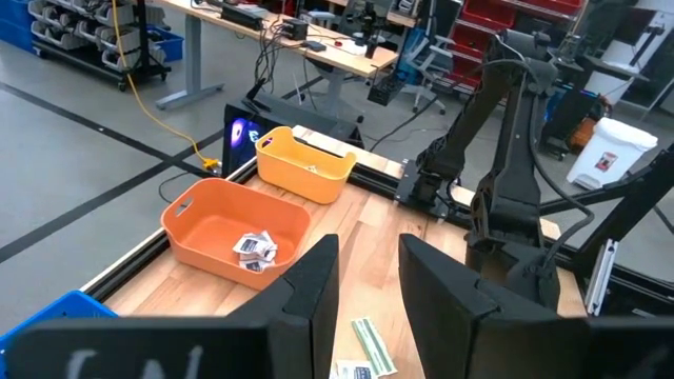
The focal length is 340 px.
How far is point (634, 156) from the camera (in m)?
2.81
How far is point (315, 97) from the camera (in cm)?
311.0
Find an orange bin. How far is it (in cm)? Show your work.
Location: (221, 211)
Edges: (215, 274), (247, 187)
Span in the image = √((247 − 215)² + (274 − 187)²) = 93 px
Actual span ≈ 15.4 cm
Distance from the camera = focal length × actual span / span in the image = 340 × 15.4 / 93 = 56.3 cm
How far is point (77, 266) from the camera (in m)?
1.38
